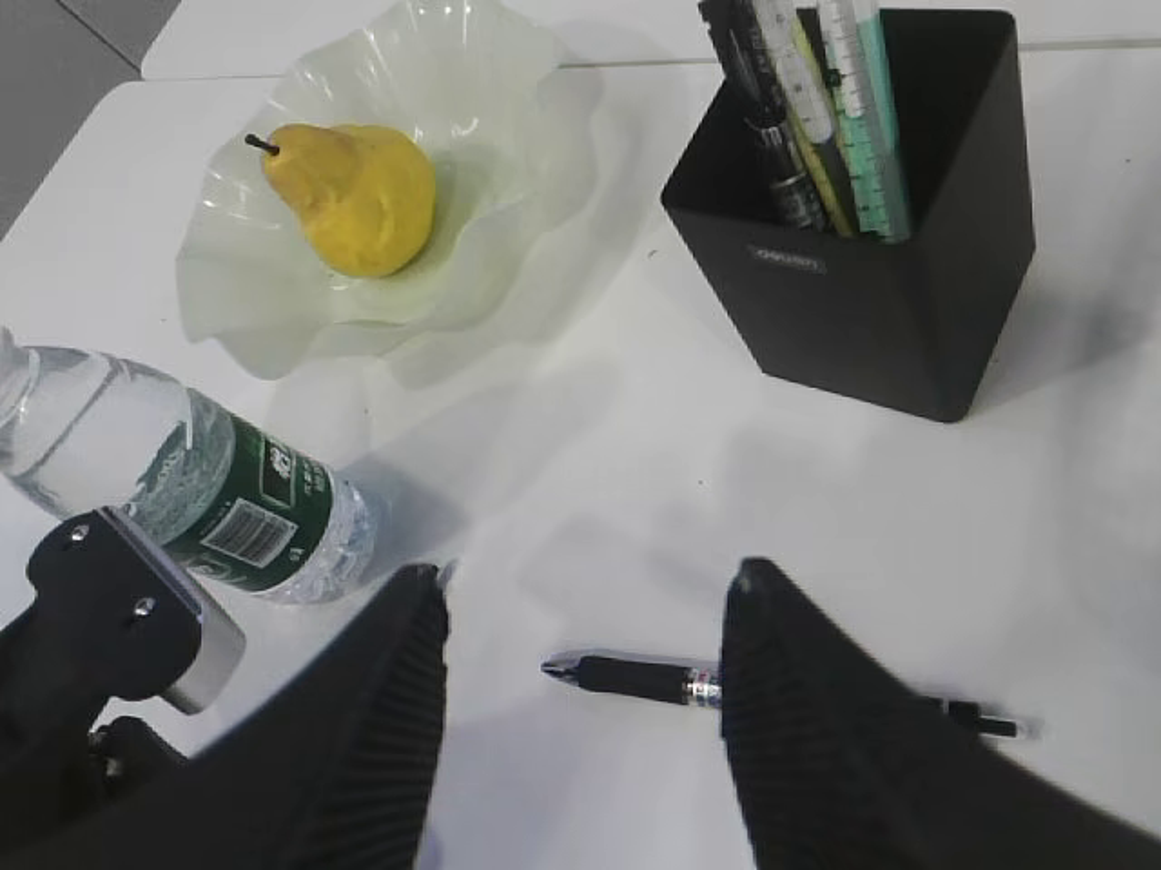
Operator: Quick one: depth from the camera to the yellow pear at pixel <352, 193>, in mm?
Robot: 410
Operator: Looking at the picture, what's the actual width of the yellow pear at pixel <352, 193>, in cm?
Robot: 7.1
